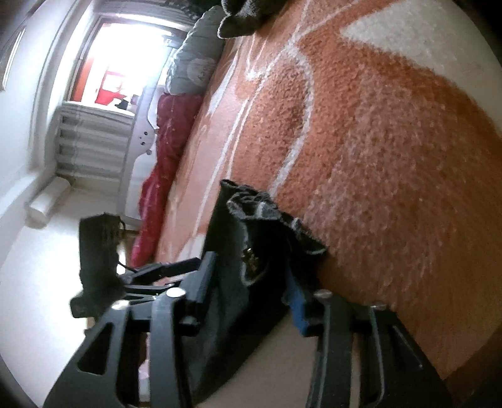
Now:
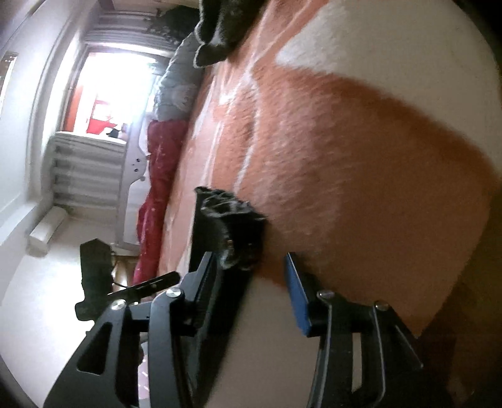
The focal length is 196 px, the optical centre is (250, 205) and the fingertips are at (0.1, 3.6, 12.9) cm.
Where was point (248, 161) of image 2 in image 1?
[295, 158]
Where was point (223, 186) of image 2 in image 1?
[252, 180]
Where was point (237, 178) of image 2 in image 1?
[277, 176]
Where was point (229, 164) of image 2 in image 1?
[261, 155]
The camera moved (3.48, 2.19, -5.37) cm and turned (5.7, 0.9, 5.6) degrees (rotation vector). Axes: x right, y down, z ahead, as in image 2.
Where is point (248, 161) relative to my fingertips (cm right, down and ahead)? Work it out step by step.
In image 1: (295, 158)
Lens distortion: small
Corrected for the turn = (295, 158) rotated by (-5.7, -0.9, -5.6) degrees = (287, 174)
Disparity in x = 287 − 248 = 39 px
Pixels from centre = 287 − 250 = 37 px
Depth = (focal length × move right − pixels from centre × move ahead) ÷ disparity = (196 × 3.48 − 37 × (-5.37)) ÷ 39 = (682.08 − (-198.69)) ÷ 39 = 880.77 ÷ 39 = 22.6 cm
Right of the camera = (x − centre x) × depth ÷ focal length = (248 − 250) × 22.6 ÷ 196 = -0.2 cm
Down from the camera = (y − centre y) × depth ÷ focal length = (161 − 205) × 22.6 ÷ 196 = -5.1 cm
Offset = (right, down, depth) − fingertips = (-0.2, -5.1, 22.6) − (0.1, 3.6, 12.9) = (-0.3, -8.7, 9.7) cm
Is that point where the fingertips would close? no
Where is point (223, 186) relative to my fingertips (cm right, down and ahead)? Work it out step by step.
In image 1: (252, 180)
Lens distortion: small
Corrected for the turn = (252, 180) rotated by (-5.7, -0.9, -5.6) degrees = (247, 200)
Disparity in x = 247 − 223 = 24 px
Pixels from centre = 247 − 250 = -3 px
Depth = (focal length × move right − pixels from centre × move ahead) ÷ disparity = (196 × 3.48 − (-3) × (-5.37)) ÷ 24 = (682.08 − 16.11) ÷ 24 = 665.97 ÷ 24 = 27.7 cm
Right of the camera = (x − centre x) × depth ÷ focal length = (223 − 250) × 27.7 ÷ 196 = -3.8 cm
Down from the camera = (y − centre y) × depth ÷ focal length = (186 − 205) × 27.7 ÷ 196 = -2.7 cm
Offset = (right, down, depth) − fingertips = (-3.8, -2.7, 27.7) − (0.1, 3.6, 12.9) = (-3.9, -6.3, 14.8) cm
Is that point where the fingertips would close? no
